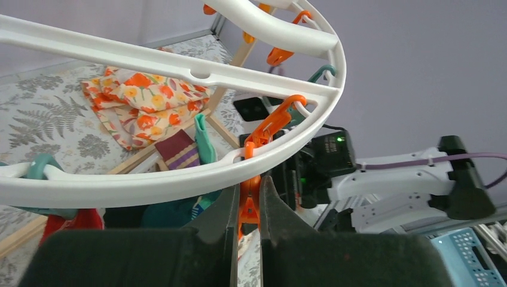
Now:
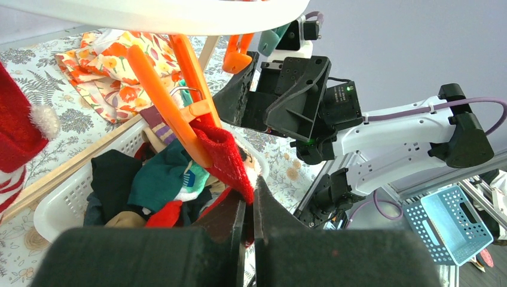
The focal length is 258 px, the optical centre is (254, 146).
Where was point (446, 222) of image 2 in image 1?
[456, 265]
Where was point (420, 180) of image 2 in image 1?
[429, 221]
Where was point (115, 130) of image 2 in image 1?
[130, 159]
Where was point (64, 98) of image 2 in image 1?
[85, 124]
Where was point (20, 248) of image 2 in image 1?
hidden
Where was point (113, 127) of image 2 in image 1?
[128, 154]
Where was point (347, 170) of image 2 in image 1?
[352, 211]
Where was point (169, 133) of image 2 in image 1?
[181, 166]
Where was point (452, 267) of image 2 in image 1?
out of view
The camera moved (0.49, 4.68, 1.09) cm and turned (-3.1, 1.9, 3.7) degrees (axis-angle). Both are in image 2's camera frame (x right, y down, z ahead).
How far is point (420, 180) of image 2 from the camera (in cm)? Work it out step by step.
In image 1: (429, 221)
Lens distortion: small
Without the rotation = (429, 221) rotated by (3.1, -1.9, -3.7) degrees = (419, 194)
Shift in y = 194 − 180 = 14 px
Pixels from centre = 194 − 146 = 48 px
Depth = (focal length × move down − pixels from centre × move ahead) / shift = (258 × 4.68 − 48 × 1.09) / 14 = (1207.44 − 52.32) / 14 = 1155.12 / 14 = 82.5 cm
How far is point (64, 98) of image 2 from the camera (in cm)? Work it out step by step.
In image 1: (85, 124)
Lens distortion: small
Without the rotation = (85, 124) rotated by (3.1, -1.9, -3.7) degrees = (70, 121)
Shift in y = 121 − 98 = 23 px
Pixels from centre = 121 − 146 = -25 px
Depth = (focal length × move down − pixels from centre × move ahead) / shift = (258 × 4.68 − (-25) × 1.09) / 23 = (1207.44 − (-27.25)) / 23 = 1234.69 / 23 = 53.7 cm
